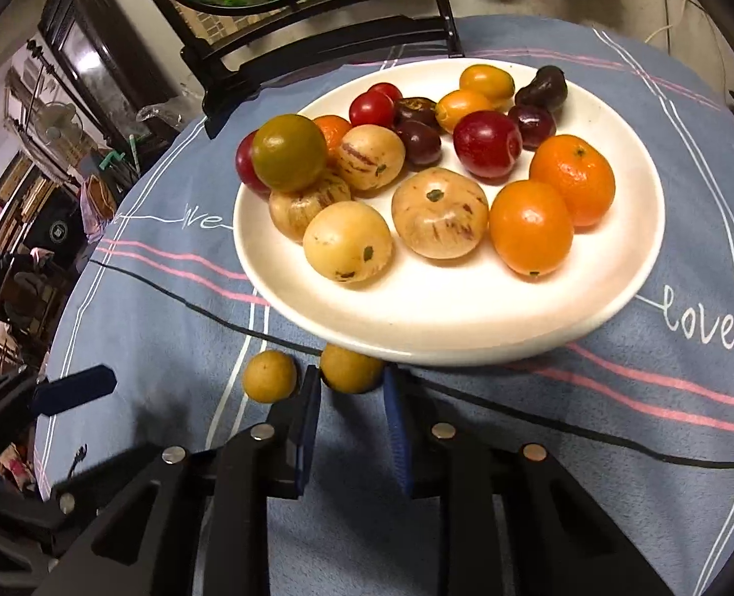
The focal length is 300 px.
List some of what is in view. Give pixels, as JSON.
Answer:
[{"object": "white plate", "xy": [457, 340]}]

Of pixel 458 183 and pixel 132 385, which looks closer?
pixel 458 183

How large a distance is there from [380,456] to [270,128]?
156 mm

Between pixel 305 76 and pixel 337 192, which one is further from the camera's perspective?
pixel 305 76

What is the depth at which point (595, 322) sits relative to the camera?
0.261 ft

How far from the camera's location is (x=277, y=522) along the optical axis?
0.11 m

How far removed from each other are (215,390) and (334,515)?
0.10 m

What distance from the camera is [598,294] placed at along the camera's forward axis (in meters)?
0.09

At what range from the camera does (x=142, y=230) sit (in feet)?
0.89

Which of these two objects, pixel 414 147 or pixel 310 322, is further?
pixel 414 147

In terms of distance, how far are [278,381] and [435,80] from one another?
0.825 ft

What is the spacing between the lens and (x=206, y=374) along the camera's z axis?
0.16 m

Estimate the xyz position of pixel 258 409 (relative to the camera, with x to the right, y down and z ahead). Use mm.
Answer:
(-56, 58, 143)

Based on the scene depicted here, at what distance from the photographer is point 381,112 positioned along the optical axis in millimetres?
162

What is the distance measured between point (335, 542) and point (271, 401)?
7.3 cm

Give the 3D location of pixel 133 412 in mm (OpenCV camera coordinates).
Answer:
(-170, 85, 162)

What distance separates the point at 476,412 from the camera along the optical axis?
11.0 cm

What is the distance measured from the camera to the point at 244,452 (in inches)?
2.63
